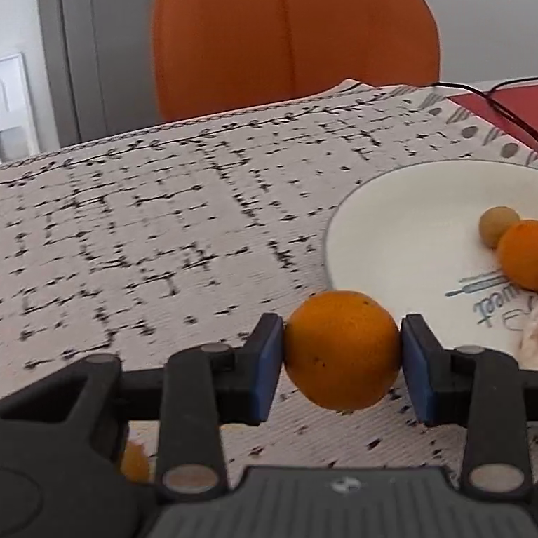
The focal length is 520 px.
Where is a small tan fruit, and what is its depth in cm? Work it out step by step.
Pixel: (498, 225)
Edges: (480, 240), (509, 207)
Span in pixels = √((509 - 480)² + (240 - 207)²) = 44 px
Real span ≈ 2.7 cm
Depth = focal length · real span / span in pixels = 520 · 2.7 / 44 = 31.9 cm
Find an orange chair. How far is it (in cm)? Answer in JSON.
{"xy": [291, 22], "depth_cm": 76.1}
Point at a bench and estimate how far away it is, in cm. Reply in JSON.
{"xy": [69, 225], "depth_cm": 31.2}
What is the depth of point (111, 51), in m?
1.450
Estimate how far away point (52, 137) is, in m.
1.465
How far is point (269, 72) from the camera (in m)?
0.736
